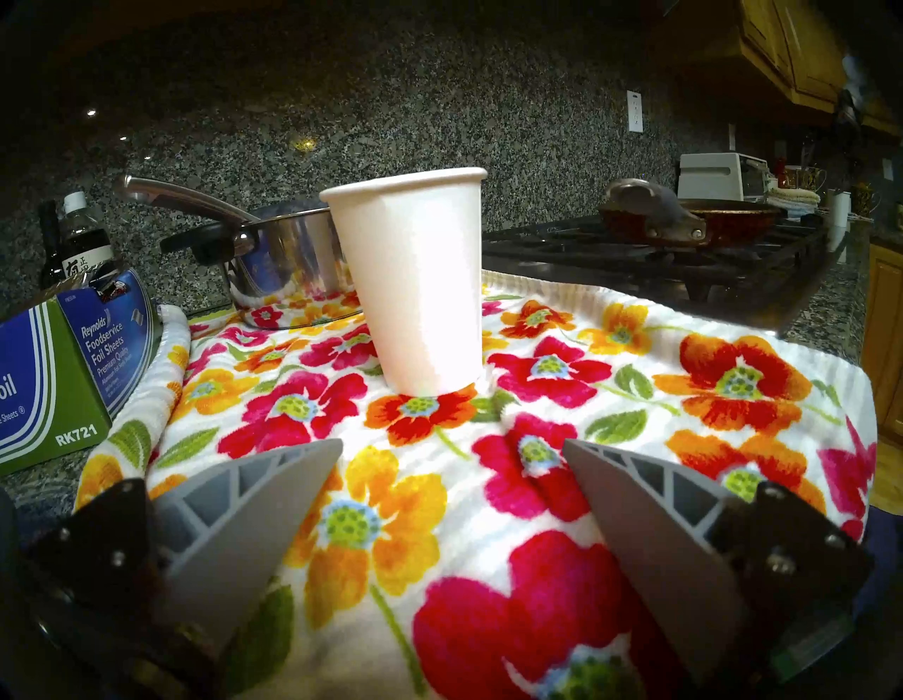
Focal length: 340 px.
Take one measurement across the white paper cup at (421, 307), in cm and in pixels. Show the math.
True size ≈ 10.6 cm
Edge pixels: (402, 175), (435, 395)
Size in the image = √((435 − 402)² + (395 − 175)²) = 222 px
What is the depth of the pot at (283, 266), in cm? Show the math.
True size ≈ 10.1 cm
Edge pixels: (244, 223), (275, 328)
Size in the image = √((275 − 244)² + (328 − 223)²) = 109 px
Distance from the camera = focal length × true size / size in the image = 340 × 10.1 / 109 = 31.5 cm
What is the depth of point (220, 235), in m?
0.25
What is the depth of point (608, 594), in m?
0.08
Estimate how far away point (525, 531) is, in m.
0.10
